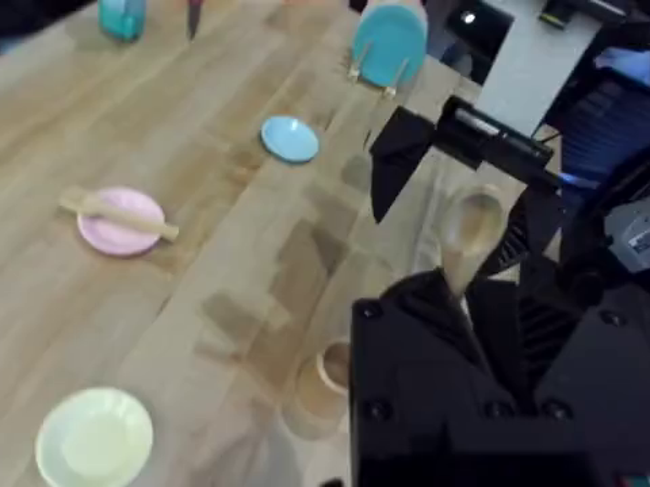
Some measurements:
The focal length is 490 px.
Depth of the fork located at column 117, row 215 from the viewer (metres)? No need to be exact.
Around 0.50 m
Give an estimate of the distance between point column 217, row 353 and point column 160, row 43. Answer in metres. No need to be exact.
Around 0.47 m
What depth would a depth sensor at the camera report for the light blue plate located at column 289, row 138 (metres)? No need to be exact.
Around 0.67 m
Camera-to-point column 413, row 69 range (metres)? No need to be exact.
Around 0.81 m
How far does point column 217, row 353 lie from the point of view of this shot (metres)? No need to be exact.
Around 0.46 m
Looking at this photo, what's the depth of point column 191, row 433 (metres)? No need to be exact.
Around 0.42 m
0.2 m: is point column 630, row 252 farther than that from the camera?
Yep
